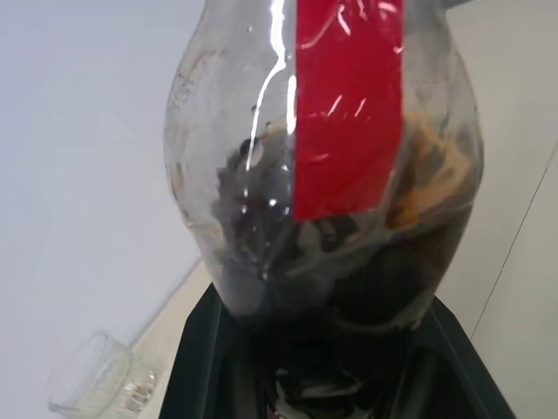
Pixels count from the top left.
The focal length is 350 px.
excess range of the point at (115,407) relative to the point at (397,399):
320 mm
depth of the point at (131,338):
487 mm
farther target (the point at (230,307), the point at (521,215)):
the point at (521,215)
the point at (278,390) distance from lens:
67 mm
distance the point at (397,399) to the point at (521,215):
241 mm
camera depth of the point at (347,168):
67 mm
